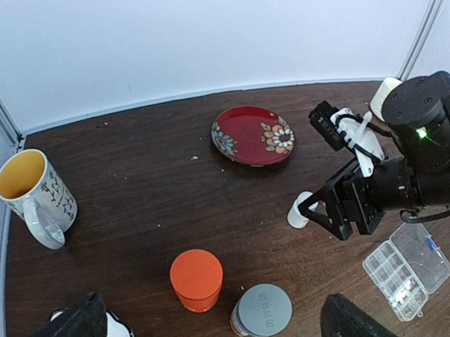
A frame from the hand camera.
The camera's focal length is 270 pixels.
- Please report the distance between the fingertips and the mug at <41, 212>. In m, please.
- About 0.306 m straight-line.
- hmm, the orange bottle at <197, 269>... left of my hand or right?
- Left for the orange bottle at <197, 269>.
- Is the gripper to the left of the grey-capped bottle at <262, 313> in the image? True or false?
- true
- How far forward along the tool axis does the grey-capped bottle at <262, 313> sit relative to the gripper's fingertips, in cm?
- Around 8.6 cm forward.
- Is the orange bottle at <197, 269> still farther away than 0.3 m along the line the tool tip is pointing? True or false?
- false
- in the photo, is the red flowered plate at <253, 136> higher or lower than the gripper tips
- In the photo, the red flowered plate at <253, 136> appears higher than the gripper tips.
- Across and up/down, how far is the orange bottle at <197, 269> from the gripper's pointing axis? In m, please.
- Aligning the claw with the orange bottle at <197, 269> in gripper coordinates takes 0.017 m left and 0.099 m down.
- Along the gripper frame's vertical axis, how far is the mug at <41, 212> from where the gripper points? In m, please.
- For the arm to point straight at the mug at <41, 212>, its up/down shift in the gripper's frame is 0.081 m down.
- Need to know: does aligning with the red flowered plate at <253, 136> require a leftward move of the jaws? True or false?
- false
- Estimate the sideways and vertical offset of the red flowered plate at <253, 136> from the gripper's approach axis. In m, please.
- Move the gripper 0.072 m right and 0.050 m down.
